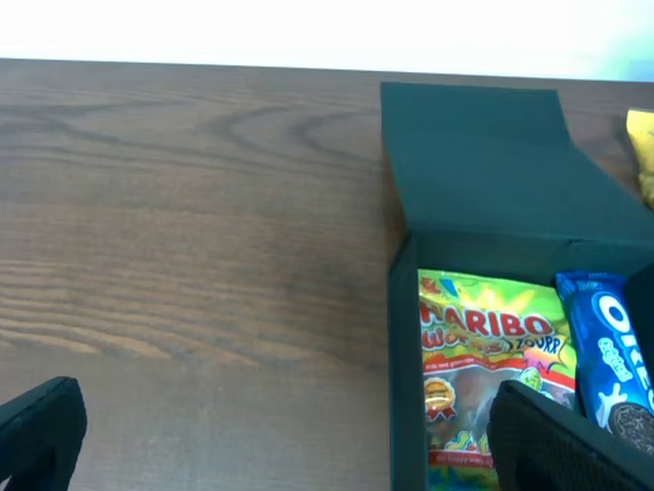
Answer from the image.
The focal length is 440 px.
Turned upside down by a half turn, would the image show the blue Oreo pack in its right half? no
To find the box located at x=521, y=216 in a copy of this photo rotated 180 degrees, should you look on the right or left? left
